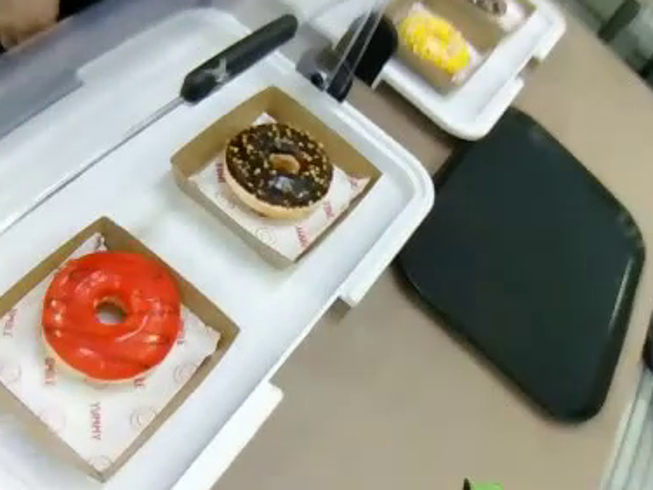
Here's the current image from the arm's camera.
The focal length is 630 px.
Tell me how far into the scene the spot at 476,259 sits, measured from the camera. approximately 60.4 cm
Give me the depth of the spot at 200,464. approximately 37.5 cm
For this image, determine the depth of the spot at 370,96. approximately 67.0 cm
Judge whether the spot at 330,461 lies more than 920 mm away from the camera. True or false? false
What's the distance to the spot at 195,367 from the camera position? approximately 42.3 cm
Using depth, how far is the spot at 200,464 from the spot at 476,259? approximately 34.5 cm
